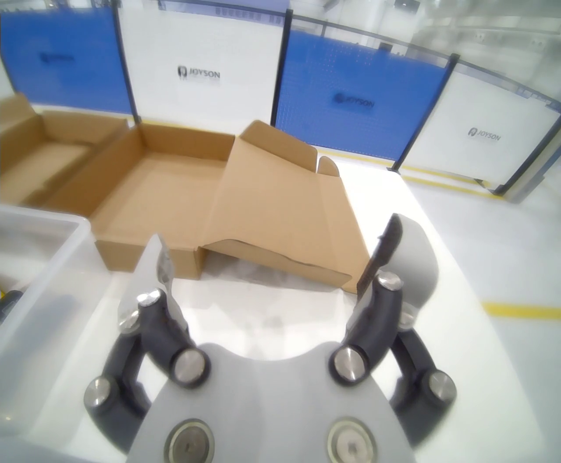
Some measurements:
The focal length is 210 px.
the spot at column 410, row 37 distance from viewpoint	168.5 centimetres
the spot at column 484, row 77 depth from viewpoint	180.9 centimetres
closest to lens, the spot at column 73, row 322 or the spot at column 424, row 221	the spot at column 73, row 322
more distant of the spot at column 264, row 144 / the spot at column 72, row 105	the spot at column 72, row 105
